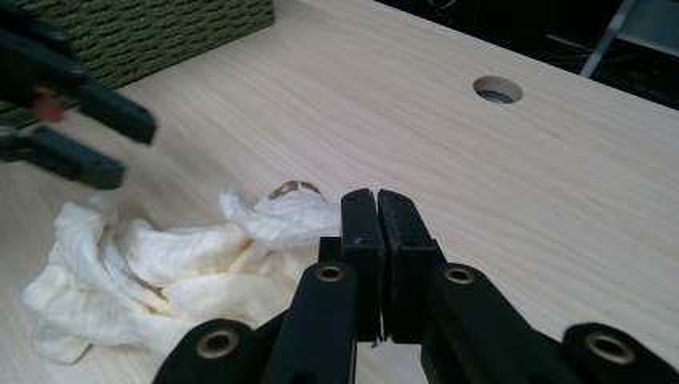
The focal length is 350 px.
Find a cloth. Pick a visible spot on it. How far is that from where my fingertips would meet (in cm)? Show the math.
Where the fingertips would meet: at (366, 212), depth ≈ 11.2 cm
Cloth: at (176, 271), depth ≈ 17.4 cm
Forward = object depth − fingertip depth = 17.4 − 11.2 = 6.2 cm
Right of the fingertips ≈ -9.0 cm
Down from the fingertips ≈ 3.3 cm
Distance = √(forward² + right² + down²) = √(6.2² + (-9.0)² + 3.3²) = 11.4 cm
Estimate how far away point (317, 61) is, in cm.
38.7
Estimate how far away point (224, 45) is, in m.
0.411
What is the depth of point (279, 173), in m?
0.279
